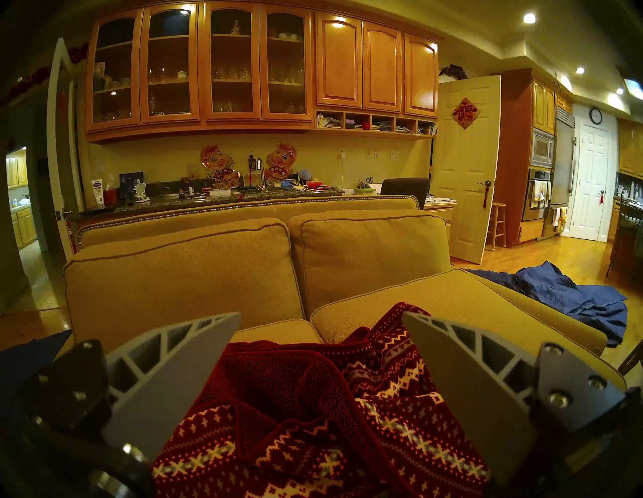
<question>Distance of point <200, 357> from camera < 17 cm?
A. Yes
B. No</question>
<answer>A</answer>
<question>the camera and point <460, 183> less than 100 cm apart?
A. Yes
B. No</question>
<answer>B</answer>
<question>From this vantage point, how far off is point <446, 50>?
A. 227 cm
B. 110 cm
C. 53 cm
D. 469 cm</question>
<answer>A</answer>
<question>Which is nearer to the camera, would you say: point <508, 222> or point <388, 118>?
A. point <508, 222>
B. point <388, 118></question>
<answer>B</answer>
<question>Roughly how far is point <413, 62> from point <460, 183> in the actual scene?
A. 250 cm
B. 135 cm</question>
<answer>B</answer>
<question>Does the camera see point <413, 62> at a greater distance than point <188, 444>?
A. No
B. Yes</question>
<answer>B</answer>
